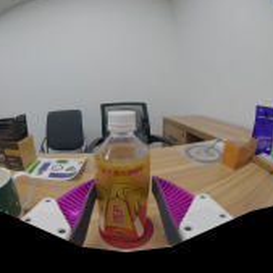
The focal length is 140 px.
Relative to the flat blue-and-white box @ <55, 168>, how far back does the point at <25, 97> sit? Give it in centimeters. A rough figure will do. 79
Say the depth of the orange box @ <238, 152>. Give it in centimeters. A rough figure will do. 32
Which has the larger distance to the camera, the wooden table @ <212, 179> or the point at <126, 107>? point at <126, 107>
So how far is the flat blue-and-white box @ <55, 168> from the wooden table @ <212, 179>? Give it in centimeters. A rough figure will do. 44
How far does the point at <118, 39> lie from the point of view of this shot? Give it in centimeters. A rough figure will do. 129
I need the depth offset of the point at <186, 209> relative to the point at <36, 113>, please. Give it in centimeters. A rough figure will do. -116
